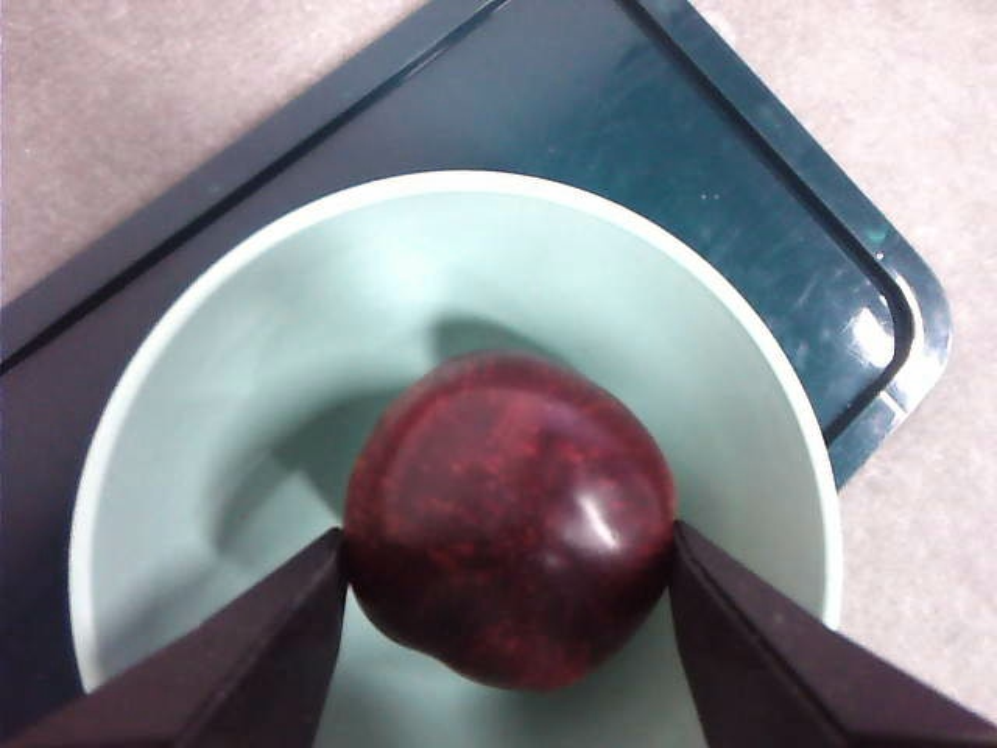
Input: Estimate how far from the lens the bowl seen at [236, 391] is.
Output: Roughly 13.5 centimetres.
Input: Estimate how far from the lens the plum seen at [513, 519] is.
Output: Roughly 10.4 centimetres.
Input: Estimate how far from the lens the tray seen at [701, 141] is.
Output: Roughly 19.8 centimetres.
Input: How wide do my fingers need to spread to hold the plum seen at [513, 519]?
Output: Roughly 5.4 centimetres.
